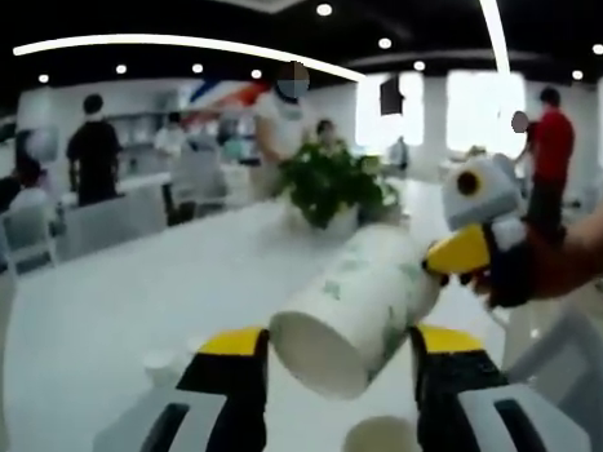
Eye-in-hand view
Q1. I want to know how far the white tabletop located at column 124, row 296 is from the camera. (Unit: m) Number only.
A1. 0.60

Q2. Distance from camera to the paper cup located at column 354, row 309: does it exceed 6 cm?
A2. Yep

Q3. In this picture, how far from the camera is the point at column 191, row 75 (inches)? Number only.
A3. 179

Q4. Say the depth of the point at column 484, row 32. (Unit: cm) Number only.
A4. 280

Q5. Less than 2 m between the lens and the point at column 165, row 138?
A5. Nope

